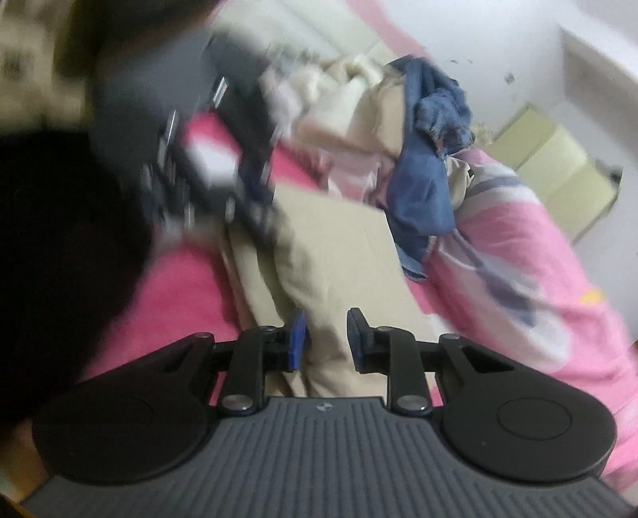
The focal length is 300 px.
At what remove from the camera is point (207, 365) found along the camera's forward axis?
78 mm

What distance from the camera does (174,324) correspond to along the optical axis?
181 millimetres

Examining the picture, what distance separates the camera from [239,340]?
3.46 inches

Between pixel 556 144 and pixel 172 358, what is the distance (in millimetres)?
3189

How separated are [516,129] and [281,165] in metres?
2.932

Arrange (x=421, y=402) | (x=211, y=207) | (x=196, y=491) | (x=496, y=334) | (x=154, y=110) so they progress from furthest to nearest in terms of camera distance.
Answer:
1. (x=496, y=334)
2. (x=211, y=207)
3. (x=154, y=110)
4. (x=421, y=402)
5. (x=196, y=491)

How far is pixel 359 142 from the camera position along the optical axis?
43.6 centimetres

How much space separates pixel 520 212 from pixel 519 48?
9.038ft

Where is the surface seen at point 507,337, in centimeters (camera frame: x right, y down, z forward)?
(31.6, 14.9, 42.9)

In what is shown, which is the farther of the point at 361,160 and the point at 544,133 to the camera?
the point at 544,133

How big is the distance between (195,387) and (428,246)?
537mm

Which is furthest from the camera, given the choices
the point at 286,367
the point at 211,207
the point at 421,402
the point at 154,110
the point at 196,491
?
the point at 211,207

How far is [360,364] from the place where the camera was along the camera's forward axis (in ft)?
0.328

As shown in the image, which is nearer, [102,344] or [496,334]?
[102,344]

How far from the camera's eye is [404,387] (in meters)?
0.062

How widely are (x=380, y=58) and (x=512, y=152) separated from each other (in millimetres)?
1786

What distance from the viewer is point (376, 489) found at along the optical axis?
0.033m

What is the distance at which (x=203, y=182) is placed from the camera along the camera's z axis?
0.494ft

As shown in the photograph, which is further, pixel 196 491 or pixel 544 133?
pixel 544 133

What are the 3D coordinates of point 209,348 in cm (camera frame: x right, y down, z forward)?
(-3.5, 3.0, 8.3)

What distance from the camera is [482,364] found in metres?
0.071

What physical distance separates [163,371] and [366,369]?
6.7 cm

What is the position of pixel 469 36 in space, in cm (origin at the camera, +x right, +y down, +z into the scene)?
(110.2, -163.9, 161.3)
